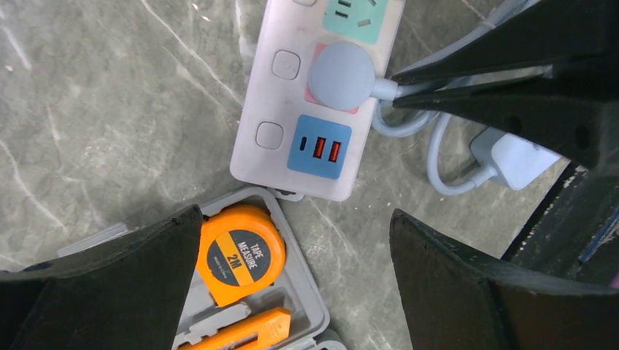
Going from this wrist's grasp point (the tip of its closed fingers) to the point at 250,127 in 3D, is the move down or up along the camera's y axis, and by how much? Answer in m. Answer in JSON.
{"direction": "up", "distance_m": 0.046}

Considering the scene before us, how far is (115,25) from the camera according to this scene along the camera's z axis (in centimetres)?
19.0

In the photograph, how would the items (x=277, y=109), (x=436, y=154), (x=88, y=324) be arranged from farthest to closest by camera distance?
(x=436, y=154) > (x=277, y=109) > (x=88, y=324)

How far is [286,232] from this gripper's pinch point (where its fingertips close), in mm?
63

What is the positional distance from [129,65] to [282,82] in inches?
3.90

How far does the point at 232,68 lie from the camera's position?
0.675 ft

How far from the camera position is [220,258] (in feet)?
0.662

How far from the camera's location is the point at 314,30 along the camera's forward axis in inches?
7.00

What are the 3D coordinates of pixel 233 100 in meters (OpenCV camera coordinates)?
(-0.050, -0.051, 0.210)

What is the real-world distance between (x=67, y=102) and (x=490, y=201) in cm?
31.3

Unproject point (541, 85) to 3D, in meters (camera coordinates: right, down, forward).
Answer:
(0.083, -0.033, 0.111)

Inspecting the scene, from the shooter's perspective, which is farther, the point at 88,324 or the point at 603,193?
the point at 603,193

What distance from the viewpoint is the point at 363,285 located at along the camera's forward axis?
253mm

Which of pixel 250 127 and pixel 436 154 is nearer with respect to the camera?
pixel 250 127

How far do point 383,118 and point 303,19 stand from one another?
89 millimetres

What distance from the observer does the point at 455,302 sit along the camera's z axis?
0.083m

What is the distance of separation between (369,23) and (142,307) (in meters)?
0.178

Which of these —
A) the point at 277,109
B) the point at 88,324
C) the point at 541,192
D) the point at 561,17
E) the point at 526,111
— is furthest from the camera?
the point at 541,192

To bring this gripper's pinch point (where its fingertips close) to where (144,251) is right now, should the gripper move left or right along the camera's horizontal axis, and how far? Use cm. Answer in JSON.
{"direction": "left", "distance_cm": 4.4}

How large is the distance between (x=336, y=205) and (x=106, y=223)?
0.160 meters

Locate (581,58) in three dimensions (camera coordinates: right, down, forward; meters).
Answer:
(0.079, -0.034, 0.090)

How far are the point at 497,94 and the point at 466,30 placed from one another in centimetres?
12.6

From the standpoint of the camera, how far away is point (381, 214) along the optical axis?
0.243 meters

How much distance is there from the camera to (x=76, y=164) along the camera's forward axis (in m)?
0.203

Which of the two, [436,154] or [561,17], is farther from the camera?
[436,154]

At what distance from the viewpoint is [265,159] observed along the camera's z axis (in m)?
0.190

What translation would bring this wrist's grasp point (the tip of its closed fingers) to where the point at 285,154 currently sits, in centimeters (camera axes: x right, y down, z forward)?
(-0.8, -3.1, 4.1)
